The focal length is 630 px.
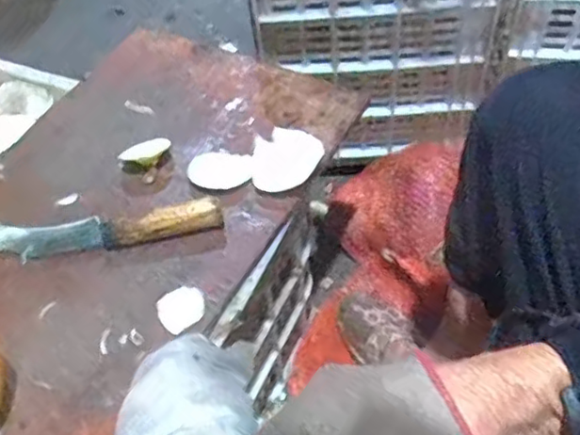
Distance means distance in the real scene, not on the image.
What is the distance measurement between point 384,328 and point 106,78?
1.422 ft

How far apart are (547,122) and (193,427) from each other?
0.30 m

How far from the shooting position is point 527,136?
0.42m

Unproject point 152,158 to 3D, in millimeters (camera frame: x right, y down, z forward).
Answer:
(-132, -56, 602)

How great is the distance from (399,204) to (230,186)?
13.18 inches

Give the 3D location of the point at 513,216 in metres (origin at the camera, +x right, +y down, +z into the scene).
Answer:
(0.152, -0.001, 0.431)

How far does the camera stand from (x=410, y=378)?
0.28 metres

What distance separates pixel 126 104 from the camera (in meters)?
0.67

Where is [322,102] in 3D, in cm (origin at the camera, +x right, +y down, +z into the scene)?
(3.3, -11.9, 65.1)

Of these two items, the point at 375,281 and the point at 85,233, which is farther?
the point at 375,281

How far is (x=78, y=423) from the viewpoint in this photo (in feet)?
1.50

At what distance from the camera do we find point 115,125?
0.65 m

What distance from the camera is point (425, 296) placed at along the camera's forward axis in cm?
79.6

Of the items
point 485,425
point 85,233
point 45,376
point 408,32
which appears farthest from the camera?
point 408,32

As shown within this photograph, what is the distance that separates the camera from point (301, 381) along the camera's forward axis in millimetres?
770

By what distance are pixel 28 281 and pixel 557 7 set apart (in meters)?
0.65

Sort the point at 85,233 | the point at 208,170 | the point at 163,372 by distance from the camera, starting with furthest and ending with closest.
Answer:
the point at 208,170, the point at 85,233, the point at 163,372

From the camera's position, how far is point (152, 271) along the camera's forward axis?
21.15 inches

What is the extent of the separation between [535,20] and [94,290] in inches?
23.49

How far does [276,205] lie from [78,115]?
251 mm

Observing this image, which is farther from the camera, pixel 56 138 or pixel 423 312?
pixel 423 312

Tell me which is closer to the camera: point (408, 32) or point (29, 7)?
point (408, 32)

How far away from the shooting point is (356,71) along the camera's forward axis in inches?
32.01
